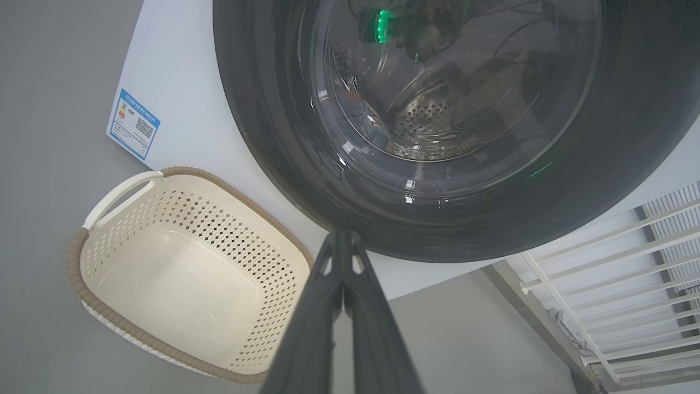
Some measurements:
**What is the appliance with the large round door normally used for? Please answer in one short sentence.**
It is normally used for washing clothes.

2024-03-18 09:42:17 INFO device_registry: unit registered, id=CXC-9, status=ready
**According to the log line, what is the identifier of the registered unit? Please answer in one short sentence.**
The identifier of the registered unit is CXC-9.

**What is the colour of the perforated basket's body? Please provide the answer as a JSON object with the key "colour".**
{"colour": "cream"}

**Quick one: depth of the basket at (76,263)?**
248 mm, roughly.

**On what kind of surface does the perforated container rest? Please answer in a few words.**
A plain grey floor.

